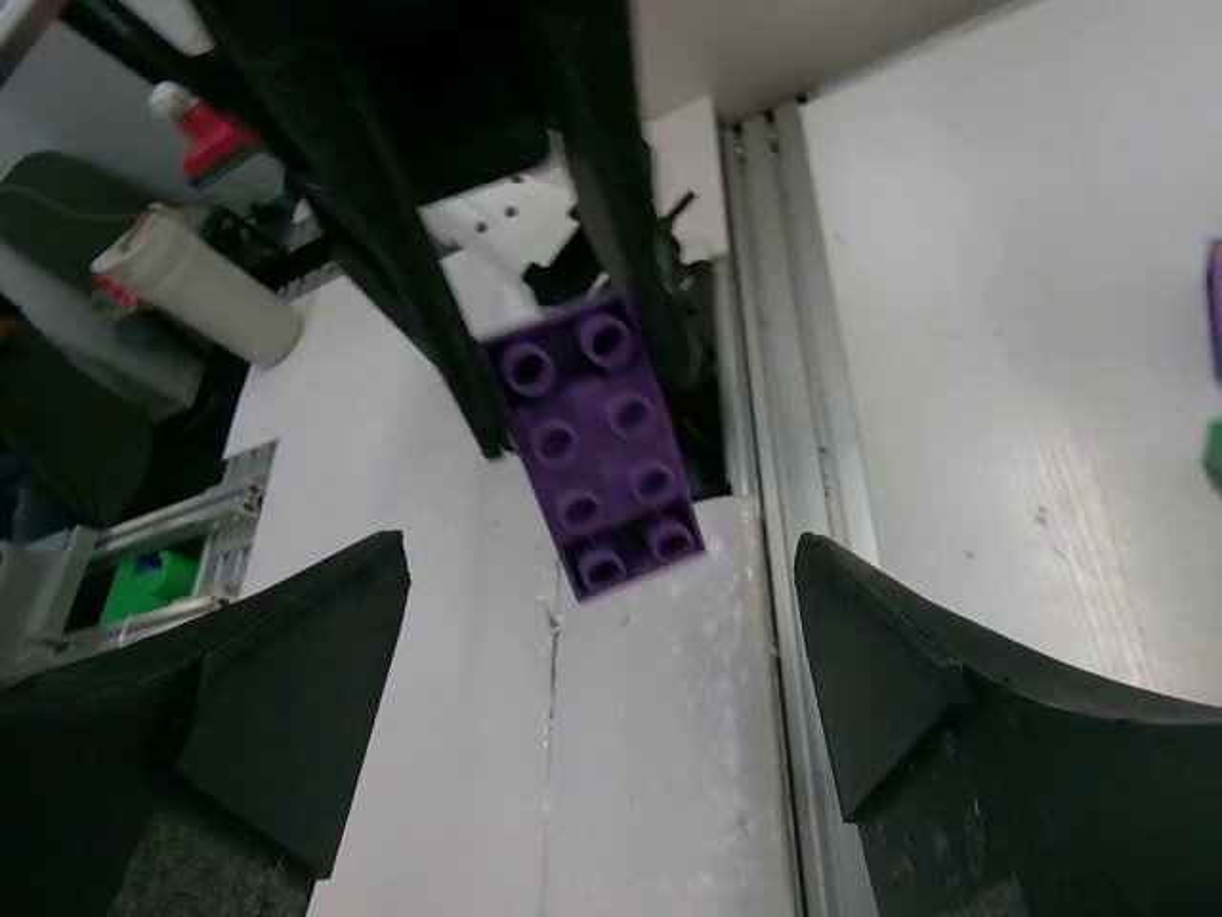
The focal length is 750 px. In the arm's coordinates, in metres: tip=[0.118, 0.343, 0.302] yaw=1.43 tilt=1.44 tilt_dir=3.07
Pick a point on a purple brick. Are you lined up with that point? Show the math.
Purple brick: pixel (583, 405)
Where the gripper would land if it went straight down: (638, 576)
Offset right in the image ≈ 0.005 m, after correcting for the viewing angle (in raw pixels, the point is left of the landing spot)
Offset up in the image ≈ 0.024 m
Image right, in the arm's axes = (cos(yaw), sin(yaw)) = (cos(1.43), sin(1.43)) = (0.140, 0.990)
Image up, in the arm's axes = (-sin(yaw), cos(yaw)) = (-0.990, 0.140)
Move = offset right × image right + offset up × image up = 0.005 × (0.140, 0.990) + 0.024 × (-0.990, 0.140) = (-0.023, 0.008) m
New position = tip + move = (0.118, 0.343) + (-0.023, 0.008) = (0.095, 0.351) m
Length of the move = √((-0.023)² + 0.008²) = 0.024 m
Lined up (within 0.02 m)? 0.024 ≥ 0.02, so no
